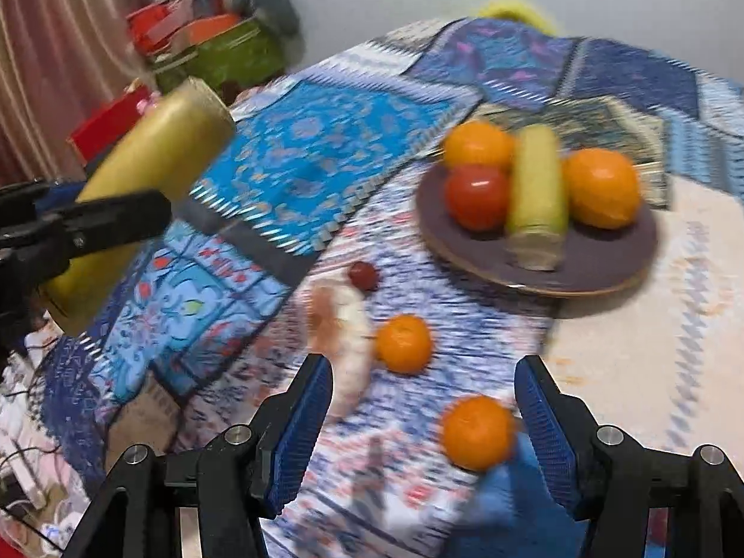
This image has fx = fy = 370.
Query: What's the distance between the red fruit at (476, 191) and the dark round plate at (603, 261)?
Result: 10.0 centimeters or so.
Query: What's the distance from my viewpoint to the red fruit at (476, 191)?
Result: About 23.6 centimeters.
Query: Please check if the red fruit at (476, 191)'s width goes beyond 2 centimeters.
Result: Yes.
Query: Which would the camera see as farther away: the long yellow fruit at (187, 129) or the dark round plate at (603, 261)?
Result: That would be the dark round plate.
